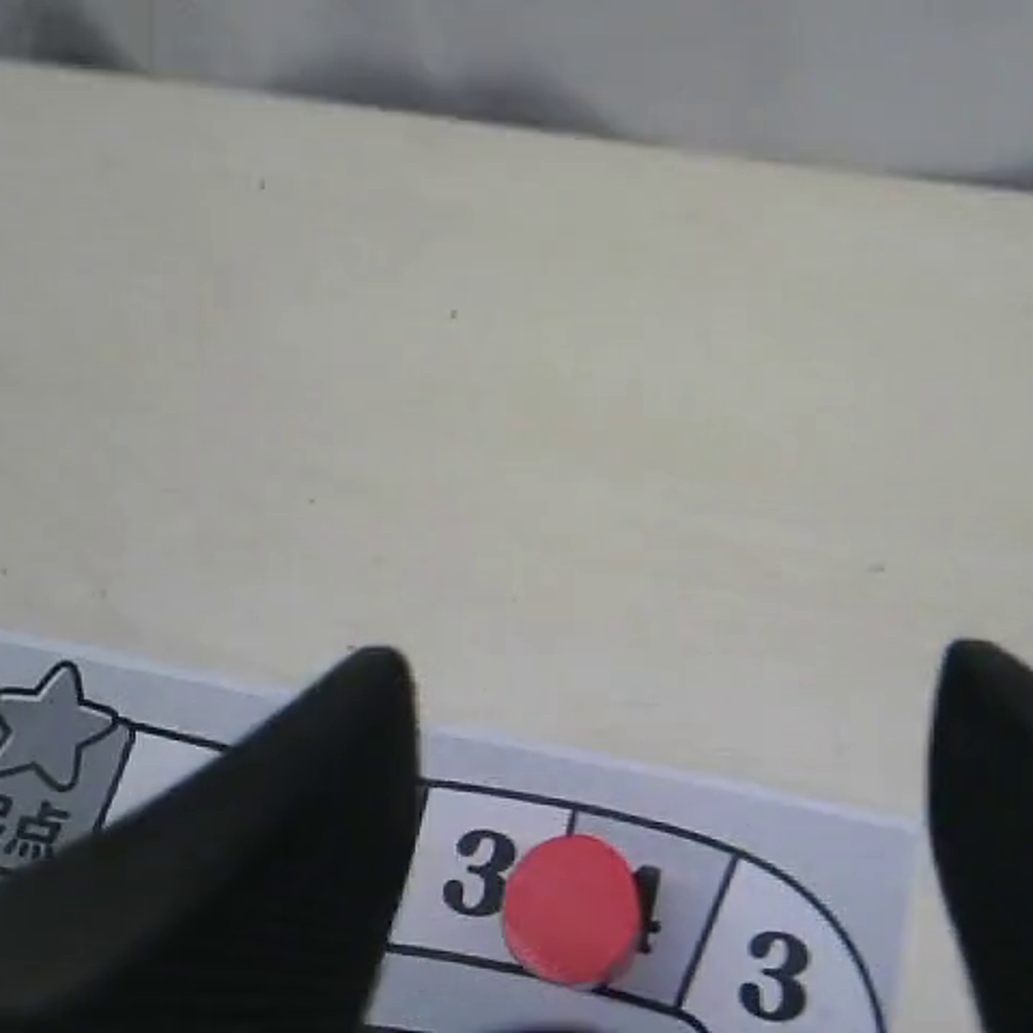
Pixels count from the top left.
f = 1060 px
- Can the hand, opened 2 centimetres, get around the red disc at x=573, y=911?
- no
